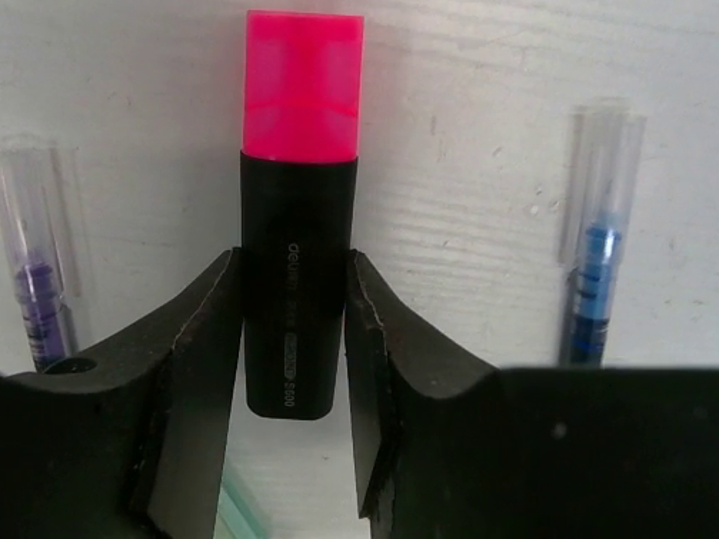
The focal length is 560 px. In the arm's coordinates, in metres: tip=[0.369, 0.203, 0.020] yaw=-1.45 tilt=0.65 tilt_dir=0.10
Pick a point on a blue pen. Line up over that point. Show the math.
Blue pen: pixel (606, 163)
Spot straight below the gripper: (295, 266)
Offset right in the image ≈ 0.084 m
Offset up in the image ≈ 0.027 m
Image right, in the arm's axes = (cos(yaw), sin(yaw)) = (cos(-1.45), sin(-1.45)) = (0.121, -0.993)
Image up, in the arm's axes = (-sin(yaw), cos(yaw)) = (0.993, 0.121)
Move = offset right × image right + offset up × image up = 0.084 × (0.121, -0.993) + 0.027 × (0.993, 0.121) = (0.037, -0.080) m
Goal = tip + move = (0.369, 0.203) + (0.037, -0.080) = (0.406, 0.123) m
Distance to move = √(0.037² + (-0.080)²) = 0.088 m
Lined up before moving (within 0.02 m)? 0.088 ≥ 0.02, so no
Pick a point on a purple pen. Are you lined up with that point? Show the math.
Purple pen: pixel (25, 185)
Spot straight below the gripper: (295, 266)
Offset right in the image ≈ -0.071 m
Offset up in the image ≈ 0.021 m
Image right, in the arm's axes = (cos(yaw), sin(yaw)) = (cos(-1.45), sin(-1.45)) = (0.121, -0.993)
Image up, in the arm's axes = (-sin(yaw), cos(yaw)) = (0.993, 0.121)
Move = offset right × image right + offset up × image up = -0.071 × (0.121, -0.993) + 0.021 × (0.993, 0.121) = (0.012, 0.073) m
Goal = tip + move = (0.369, 0.203) + (0.012, 0.073) = (0.381, 0.276) m
Distance to move = √(0.012² + 0.073²) = 0.074 m
Lined up (within 0.02 m)? 0.074 ≥ 0.02, so no
